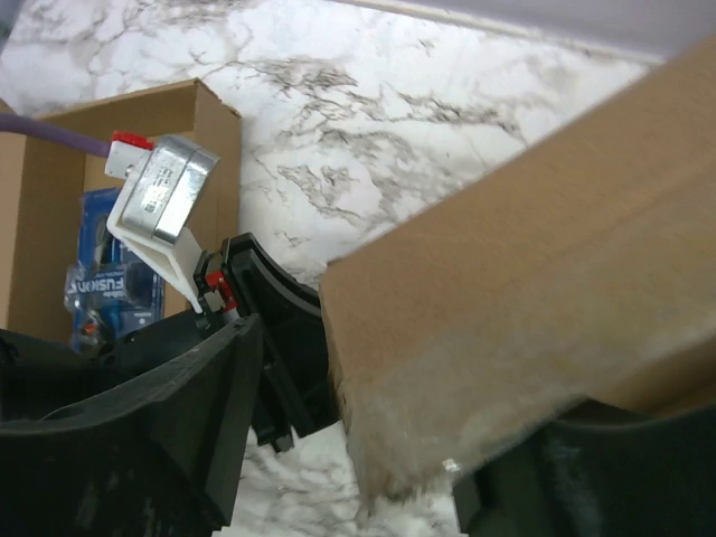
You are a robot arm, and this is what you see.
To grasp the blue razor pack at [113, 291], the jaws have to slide left.
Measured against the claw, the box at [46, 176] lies left.
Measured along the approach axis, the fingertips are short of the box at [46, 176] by 25 cm.
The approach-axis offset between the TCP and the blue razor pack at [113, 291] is 15 cm.
